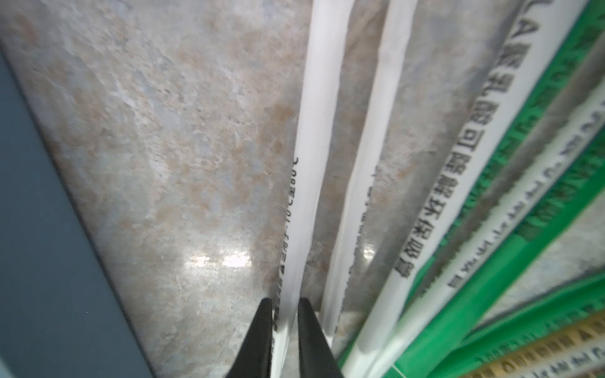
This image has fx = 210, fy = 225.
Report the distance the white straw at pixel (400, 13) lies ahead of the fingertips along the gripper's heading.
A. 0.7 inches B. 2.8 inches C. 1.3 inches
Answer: A
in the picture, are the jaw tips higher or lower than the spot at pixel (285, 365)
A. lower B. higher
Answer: B
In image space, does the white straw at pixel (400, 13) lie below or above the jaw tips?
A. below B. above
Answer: B
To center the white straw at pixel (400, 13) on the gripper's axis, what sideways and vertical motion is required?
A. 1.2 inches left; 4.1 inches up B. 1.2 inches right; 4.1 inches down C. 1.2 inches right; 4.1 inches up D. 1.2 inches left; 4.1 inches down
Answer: C
